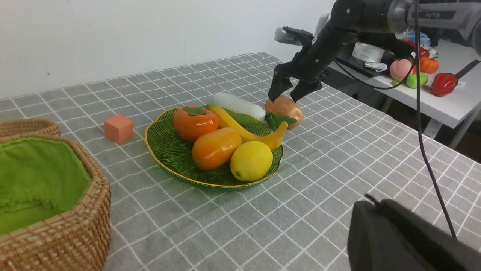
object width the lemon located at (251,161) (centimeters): 8.1
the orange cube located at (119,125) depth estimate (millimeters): 629
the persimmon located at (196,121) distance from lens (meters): 0.646
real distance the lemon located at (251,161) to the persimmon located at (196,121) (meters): 0.142
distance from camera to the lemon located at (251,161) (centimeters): 57.9
